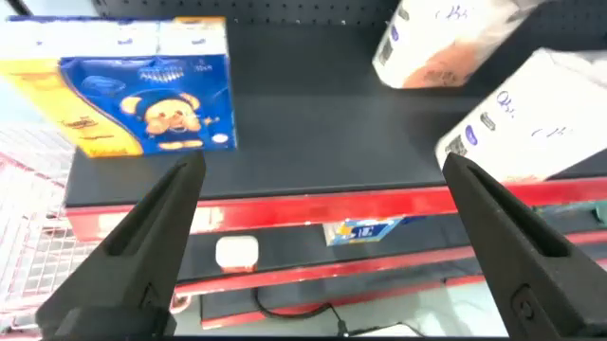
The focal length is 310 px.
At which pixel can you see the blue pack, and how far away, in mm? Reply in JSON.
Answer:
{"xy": [142, 95], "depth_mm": 264}

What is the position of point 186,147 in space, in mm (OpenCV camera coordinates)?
(-128, -30, 345)

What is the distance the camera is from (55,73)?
9.25 inches

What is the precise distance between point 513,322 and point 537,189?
42.2cm

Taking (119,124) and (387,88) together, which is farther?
(387,88)

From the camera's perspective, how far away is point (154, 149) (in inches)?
13.37

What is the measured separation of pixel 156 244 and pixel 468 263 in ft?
4.45

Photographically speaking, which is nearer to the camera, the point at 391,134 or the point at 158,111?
the point at 158,111

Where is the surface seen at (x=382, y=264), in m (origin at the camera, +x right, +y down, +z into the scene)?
(0.202, 0.228, 0.781)

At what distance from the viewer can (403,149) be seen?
408 millimetres

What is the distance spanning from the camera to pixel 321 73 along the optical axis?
0.45m

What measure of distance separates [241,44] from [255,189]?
9.04 inches

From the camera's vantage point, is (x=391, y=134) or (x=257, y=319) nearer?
(x=391, y=134)

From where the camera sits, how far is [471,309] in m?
1.27

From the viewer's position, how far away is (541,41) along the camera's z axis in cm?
56.7

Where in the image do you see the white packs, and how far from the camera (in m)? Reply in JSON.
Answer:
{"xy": [531, 119], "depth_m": 0.272}

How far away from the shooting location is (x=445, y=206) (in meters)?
0.41

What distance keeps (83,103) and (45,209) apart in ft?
3.13

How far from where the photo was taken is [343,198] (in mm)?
370
